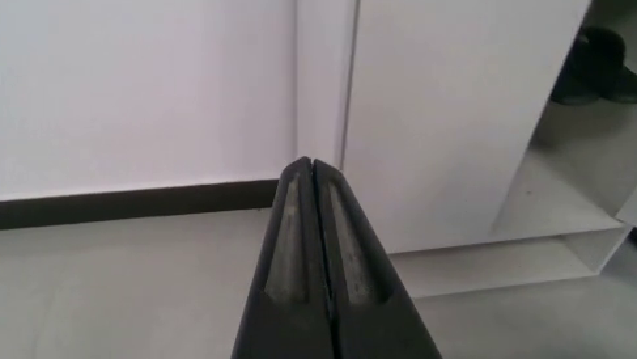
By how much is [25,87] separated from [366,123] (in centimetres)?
42.2

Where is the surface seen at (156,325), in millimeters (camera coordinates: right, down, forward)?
(-196, 177, 494)

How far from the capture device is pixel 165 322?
0.499 meters

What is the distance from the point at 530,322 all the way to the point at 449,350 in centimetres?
11.8

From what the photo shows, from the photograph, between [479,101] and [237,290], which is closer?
[479,101]

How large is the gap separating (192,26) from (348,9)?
0.264m

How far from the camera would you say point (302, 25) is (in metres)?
0.471

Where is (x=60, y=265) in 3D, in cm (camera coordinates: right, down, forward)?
(-35.5, 11.8, 55.2)

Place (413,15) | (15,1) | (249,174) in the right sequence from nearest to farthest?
(413,15)
(15,1)
(249,174)

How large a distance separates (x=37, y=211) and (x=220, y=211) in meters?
0.270

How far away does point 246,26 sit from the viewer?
51.1cm

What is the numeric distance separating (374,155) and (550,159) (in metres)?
0.371

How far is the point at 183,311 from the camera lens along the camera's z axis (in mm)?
514

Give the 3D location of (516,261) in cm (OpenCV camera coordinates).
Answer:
(26.9, 11.3, 61.0)

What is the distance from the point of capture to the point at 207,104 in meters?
0.562

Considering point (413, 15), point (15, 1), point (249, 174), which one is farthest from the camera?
point (249, 174)

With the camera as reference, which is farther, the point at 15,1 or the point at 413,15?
the point at 15,1

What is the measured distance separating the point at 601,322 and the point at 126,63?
666 millimetres

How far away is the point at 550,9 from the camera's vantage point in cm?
34.2

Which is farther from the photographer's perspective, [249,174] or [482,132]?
[249,174]

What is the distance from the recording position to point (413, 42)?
1.079ft

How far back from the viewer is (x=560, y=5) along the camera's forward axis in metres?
0.342

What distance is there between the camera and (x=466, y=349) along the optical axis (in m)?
0.510
